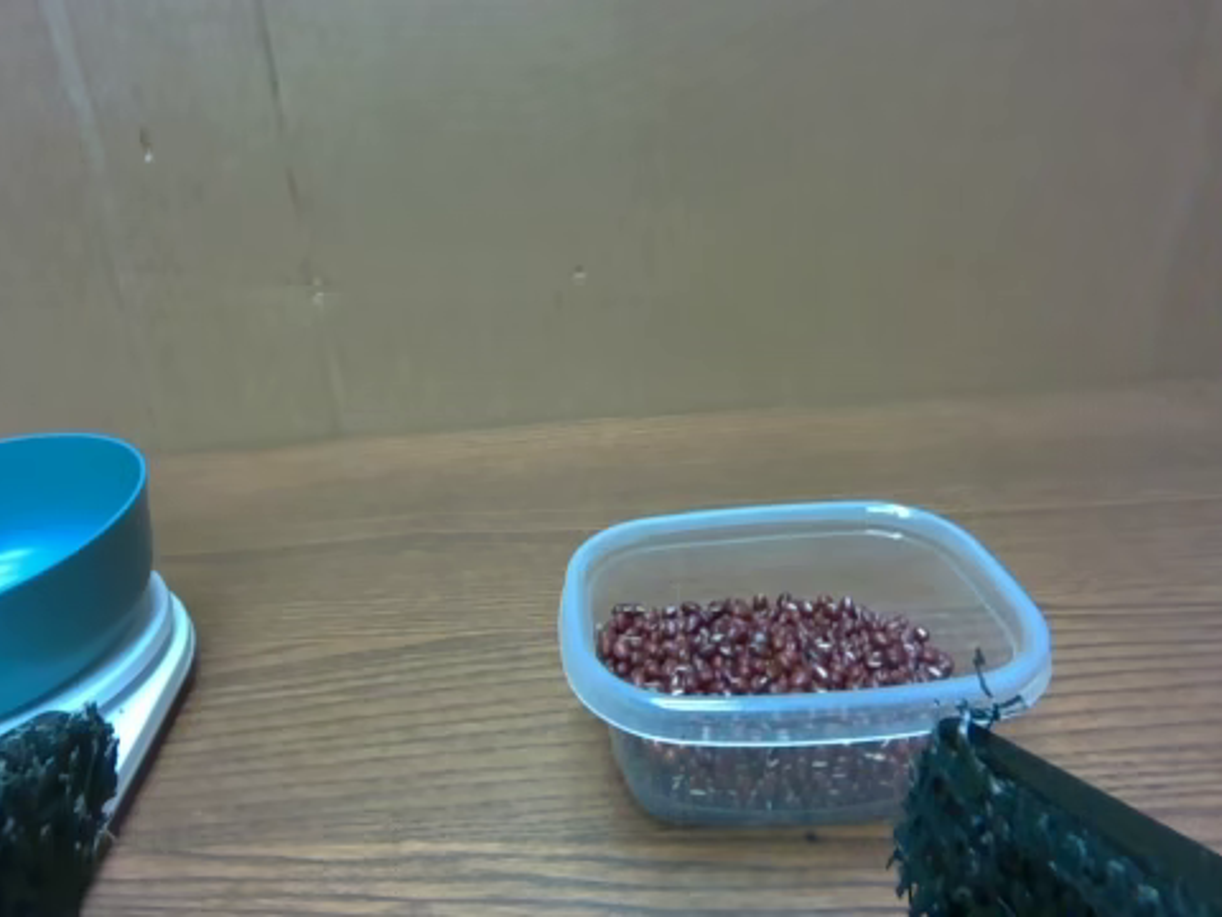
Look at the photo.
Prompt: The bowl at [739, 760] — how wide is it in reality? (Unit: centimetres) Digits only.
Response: 15.1

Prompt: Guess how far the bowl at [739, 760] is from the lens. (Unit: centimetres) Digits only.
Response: 26.4

